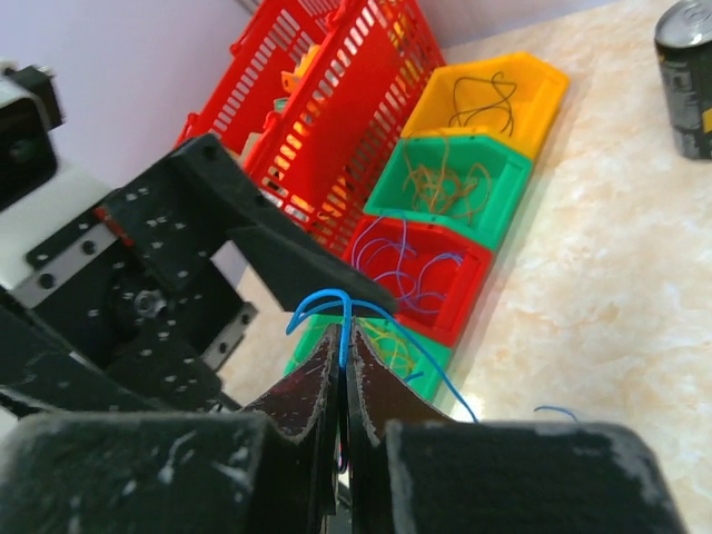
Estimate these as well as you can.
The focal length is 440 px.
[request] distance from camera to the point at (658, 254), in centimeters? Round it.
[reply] 41 centimeters
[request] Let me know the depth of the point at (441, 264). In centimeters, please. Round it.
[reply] 57 centimeters
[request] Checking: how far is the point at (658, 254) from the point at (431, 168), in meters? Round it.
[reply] 0.29 meters
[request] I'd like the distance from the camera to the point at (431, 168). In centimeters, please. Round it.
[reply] 60 centimeters
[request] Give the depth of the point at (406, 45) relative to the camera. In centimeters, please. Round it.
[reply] 62 centimeters
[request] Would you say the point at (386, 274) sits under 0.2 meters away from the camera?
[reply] No
